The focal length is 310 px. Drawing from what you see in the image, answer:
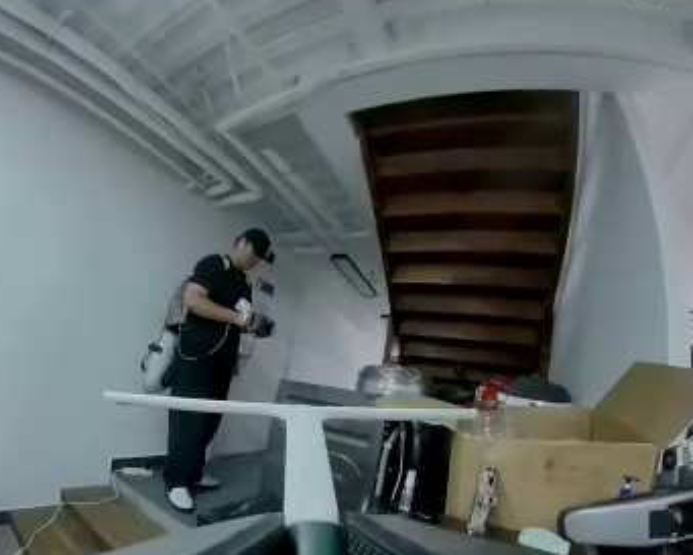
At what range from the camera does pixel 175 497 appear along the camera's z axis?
49.09 inches

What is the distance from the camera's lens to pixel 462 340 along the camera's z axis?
2791mm

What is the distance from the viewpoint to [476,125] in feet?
5.698

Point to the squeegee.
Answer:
[307, 456]

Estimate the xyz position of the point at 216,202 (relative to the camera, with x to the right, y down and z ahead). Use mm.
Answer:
(-1101, -692, 2584)

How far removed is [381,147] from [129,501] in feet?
9.191

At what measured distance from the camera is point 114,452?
4.894ft

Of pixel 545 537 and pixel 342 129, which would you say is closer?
pixel 545 537

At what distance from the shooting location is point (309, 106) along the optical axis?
1.764 meters

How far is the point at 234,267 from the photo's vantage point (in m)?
1.843

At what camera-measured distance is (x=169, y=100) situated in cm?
193.0

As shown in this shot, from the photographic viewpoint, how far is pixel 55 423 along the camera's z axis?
1.192 m

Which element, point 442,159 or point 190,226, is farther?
point 190,226

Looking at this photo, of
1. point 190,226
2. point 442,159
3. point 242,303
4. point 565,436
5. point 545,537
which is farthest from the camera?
point 190,226

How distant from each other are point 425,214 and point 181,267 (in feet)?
6.038

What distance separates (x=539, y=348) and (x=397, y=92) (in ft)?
7.178

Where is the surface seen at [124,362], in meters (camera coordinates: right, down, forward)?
(-1.502, 0.505, 1.706)

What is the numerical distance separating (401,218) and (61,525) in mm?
2891
